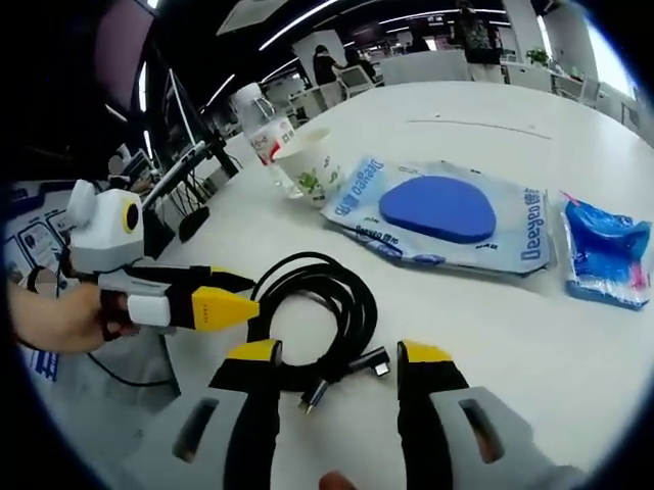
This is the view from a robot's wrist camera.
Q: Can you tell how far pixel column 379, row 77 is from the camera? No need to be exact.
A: Around 2.21 metres.
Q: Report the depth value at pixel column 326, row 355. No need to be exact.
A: Around 0.12 metres.
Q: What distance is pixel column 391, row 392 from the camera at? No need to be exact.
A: Around 0.11 metres.
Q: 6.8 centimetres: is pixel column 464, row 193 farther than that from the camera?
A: Yes.
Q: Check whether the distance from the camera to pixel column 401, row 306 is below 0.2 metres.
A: Yes.
